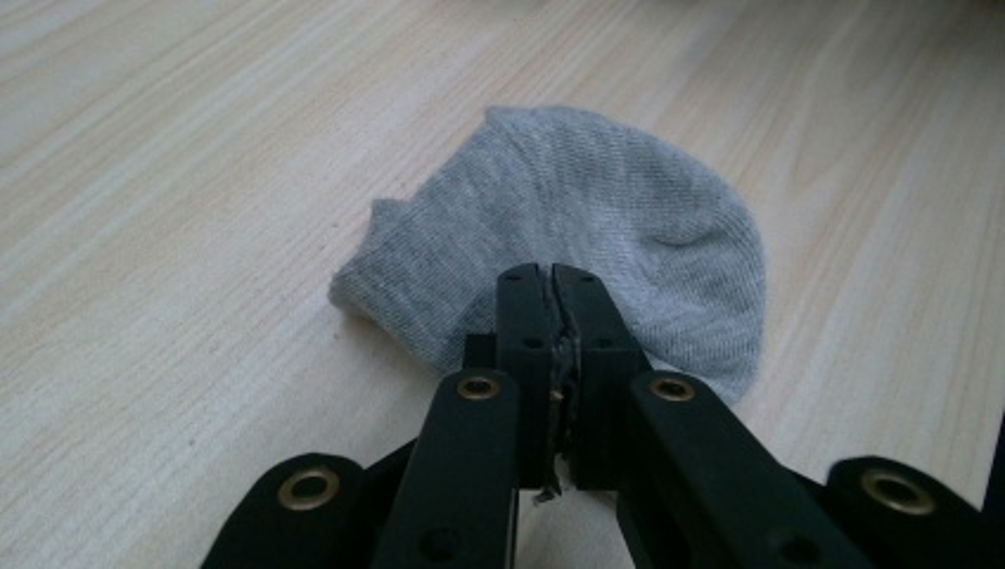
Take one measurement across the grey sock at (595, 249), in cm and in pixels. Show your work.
Physical size: about 8.1 cm
Edge pixels: (368, 225), (763, 268)
Size in the image = sqrt((763 - 368)^2 + (268 - 225)^2) = 397 px
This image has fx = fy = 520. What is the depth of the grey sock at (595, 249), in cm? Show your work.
Distance = focal length * physical size / size in the image = 520 * 8.1 / 397 = 10.6 cm
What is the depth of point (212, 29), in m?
0.149
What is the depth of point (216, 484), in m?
0.097
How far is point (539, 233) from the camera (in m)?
0.107
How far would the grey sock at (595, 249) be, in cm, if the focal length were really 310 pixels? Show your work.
Distance = focal length * physical size / size in the image = 310 * 8.1 / 397 = 6.3 cm
